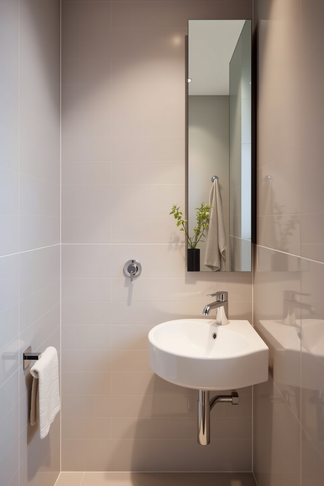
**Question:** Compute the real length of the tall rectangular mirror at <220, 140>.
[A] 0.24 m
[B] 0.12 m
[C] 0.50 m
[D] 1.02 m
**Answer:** [D]

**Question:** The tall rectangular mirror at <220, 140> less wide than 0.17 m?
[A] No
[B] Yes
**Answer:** [A]

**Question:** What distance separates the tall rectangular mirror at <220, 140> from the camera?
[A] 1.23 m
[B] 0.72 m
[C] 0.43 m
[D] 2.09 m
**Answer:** [D]

